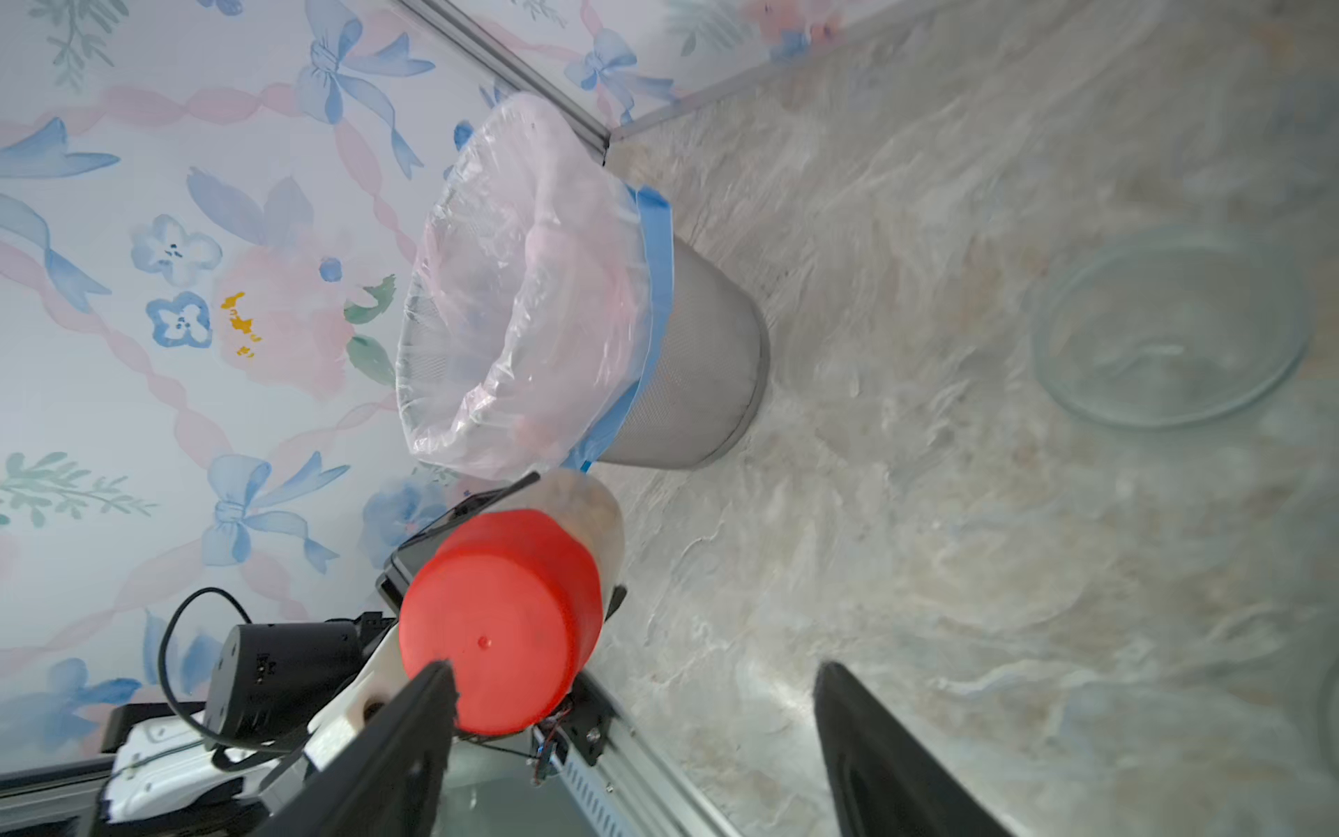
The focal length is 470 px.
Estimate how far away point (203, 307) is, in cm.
56.2
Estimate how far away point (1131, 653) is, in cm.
26.6
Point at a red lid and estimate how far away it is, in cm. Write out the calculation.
Location: (504, 612)
Opposite edges: (432, 559), (572, 681)
Span in the image = √((572 - 432)² + (681 - 559)²) = 186 px
Real span ≈ 6.0 cm
Depth = focal length × real span / span in the image = 470 × 6.0 / 186 = 15.2 cm
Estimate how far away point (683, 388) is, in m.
0.403
